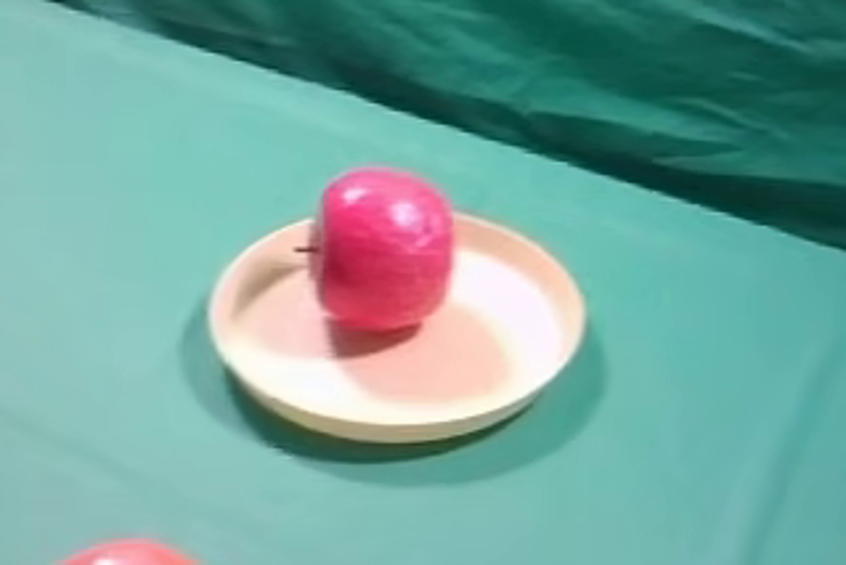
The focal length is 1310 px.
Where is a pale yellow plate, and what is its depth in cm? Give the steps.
Location: (462, 372)
Opposite edges: (213, 336), (581, 324)
Apparent size = √((581 - 213)² + (336 - 324)²) = 368 px
True size ≈ 18.3 cm
Depth = focal length · true size / apparent size = 1310 · 18.3 / 368 = 65.1 cm
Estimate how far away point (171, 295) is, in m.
0.69
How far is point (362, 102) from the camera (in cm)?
87.8
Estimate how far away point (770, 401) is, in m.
0.65
